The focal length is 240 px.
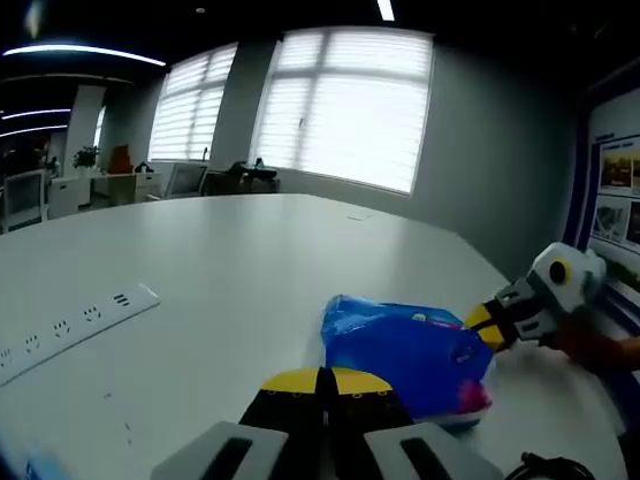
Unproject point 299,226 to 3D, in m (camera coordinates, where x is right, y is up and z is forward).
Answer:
(-0.059, 0.040, 0.716)

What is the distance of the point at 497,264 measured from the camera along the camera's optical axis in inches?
68.20

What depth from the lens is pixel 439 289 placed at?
412mm

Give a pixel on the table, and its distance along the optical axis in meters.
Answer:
(256, 273), 0.348 meters

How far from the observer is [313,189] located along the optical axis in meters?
2.364

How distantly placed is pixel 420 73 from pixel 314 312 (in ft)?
8.026

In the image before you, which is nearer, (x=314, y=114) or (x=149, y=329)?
(x=149, y=329)

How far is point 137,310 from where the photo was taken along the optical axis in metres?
0.197

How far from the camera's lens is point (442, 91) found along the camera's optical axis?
5.581 ft

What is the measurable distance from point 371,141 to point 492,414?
226.7cm

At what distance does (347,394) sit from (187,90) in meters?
4.411

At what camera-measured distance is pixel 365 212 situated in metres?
1.351

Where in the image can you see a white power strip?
[66, 328]

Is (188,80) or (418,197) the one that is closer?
(418,197)

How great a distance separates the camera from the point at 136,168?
247.7cm

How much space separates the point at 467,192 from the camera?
1.777m

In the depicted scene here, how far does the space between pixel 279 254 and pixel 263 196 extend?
35.82 inches

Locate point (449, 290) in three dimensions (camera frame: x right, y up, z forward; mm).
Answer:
(248, -95, 414)

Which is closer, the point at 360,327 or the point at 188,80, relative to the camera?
the point at 360,327
